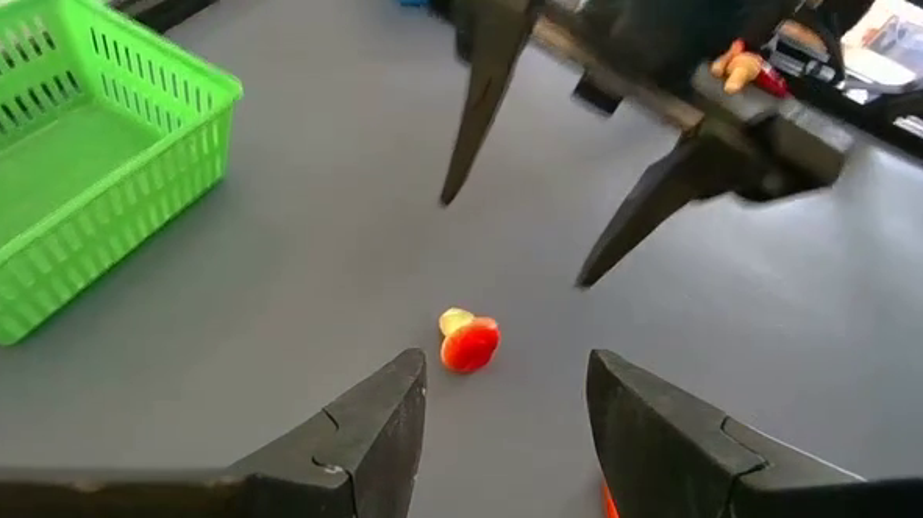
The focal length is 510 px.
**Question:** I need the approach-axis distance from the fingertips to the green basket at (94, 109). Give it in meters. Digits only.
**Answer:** 0.193

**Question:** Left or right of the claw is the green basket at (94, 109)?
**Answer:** left

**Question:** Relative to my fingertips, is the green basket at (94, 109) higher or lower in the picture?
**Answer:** higher

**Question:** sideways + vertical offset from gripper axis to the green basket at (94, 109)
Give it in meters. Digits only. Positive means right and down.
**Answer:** -0.212, -0.053

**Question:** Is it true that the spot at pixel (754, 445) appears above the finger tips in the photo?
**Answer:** no

